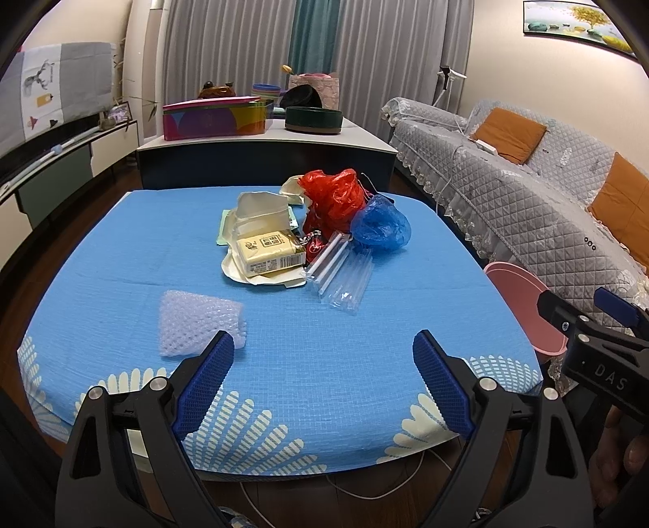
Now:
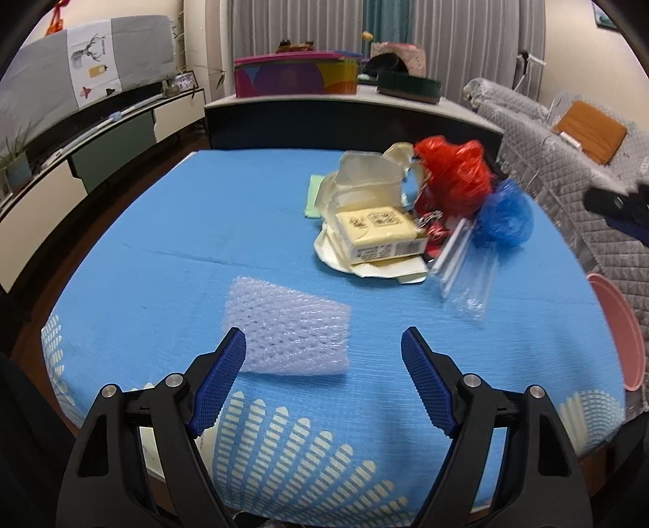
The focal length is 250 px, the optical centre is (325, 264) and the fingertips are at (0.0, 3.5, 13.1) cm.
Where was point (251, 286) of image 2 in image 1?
[175, 295]
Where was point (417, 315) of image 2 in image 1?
[299, 308]
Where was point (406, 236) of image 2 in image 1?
[287, 252]
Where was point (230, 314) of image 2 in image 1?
[163, 316]
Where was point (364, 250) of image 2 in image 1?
[255, 265]
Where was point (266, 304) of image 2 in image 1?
[185, 304]
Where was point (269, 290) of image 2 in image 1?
[187, 296]
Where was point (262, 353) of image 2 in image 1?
[185, 338]
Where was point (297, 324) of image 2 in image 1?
[205, 315]
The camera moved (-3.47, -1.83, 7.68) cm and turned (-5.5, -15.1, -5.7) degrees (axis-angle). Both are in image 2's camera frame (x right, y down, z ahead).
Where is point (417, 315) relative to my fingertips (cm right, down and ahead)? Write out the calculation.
Match in image 1: (299, 308)
Lens distortion: too large to triangulate
Depth by eye: about 18.6 cm
Right of the camera: about 7.3 cm
Down from the camera: about 4.0 cm
From the fingertips = (right, down, depth) - fingertips = (7.3, 4.0, 18.6) - (0.0, 3.5, 13.1) = (7.3, 0.5, 5.5) cm
Between the fingers? no
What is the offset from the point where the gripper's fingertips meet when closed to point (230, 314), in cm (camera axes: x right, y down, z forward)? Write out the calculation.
Match in image 1: (163, 316)
Lens distortion: too large to triangulate
Depth by eye: about 15.5 cm
Right of the camera: about -6.3 cm
Down from the camera: about 3.3 cm
From the fingertips = (right, down, depth) - fingertips = (-6.3, 3.3, 15.5) - (0.0, 3.5, 13.1) = (-6.3, -0.2, 2.4) cm
Between the fingers? no
